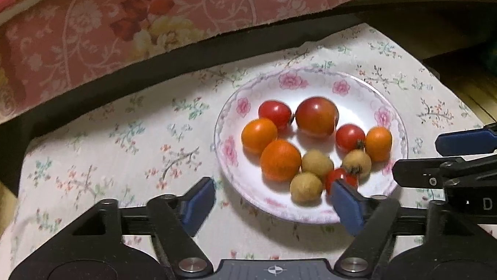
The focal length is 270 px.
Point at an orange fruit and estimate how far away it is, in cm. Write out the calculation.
Location: (280, 159)
Edge pixels: (274, 180), (287, 141)
Apparent size = √((287 - 274)² + (180 - 141)²) = 41 px
Real size ≈ 3.5 cm
Depth = focal length × real size / apparent size = 270 × 3.5 / 41 = 23.0 cm
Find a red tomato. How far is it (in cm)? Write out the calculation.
Location: (276, 111)
Edge pixels: (261, 103), (290, 122)
Apparent size = √((290 - 261)² + (122 - 103)²) = 35 px
Real size ≈ 3.4 cm
Depth = focal length × real size / apparent size = 270 × 3.4 / 35 = 26.2 cm
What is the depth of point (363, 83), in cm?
28.7
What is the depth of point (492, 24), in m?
0.688
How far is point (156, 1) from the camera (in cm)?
26.8
